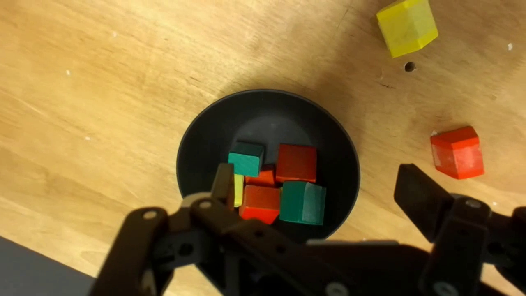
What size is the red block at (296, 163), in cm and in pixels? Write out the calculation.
Real span ≈ 4.0 cm
Endpoints: (277, 162), (316, 165)
Apparent span = sqrt((316 - 277)^2 + (165 - 162)^2) = 39 px
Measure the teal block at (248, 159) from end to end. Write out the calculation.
Real span ≈ 3.5 cm
Endpoints: (228, 156), (262, 161)
Apparent span = sqrt((262 - 228)^2 + (161 - 156)^2) = 34 px
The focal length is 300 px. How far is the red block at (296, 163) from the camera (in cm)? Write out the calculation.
Distance = focal length * real span / apparent span = 300 * 4.0 / 39 = 30.8 cm
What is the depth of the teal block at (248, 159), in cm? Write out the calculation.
Distance = focal length * real span / apparent span = 300 * 3.5 / 34 = 30.9 cm
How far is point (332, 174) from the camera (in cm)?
31.7
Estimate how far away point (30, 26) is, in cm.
31.9
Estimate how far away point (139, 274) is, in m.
0.080
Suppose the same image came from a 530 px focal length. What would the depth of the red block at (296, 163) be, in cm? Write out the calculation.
Distance = focal length * real span / apparent span = 530 * 4.0 / 39 = 54.4 cm
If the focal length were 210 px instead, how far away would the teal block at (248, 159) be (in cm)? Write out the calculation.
Distance = focal length * real span / apparent span = 210 * 3.5 / 34 = 21.6 cm
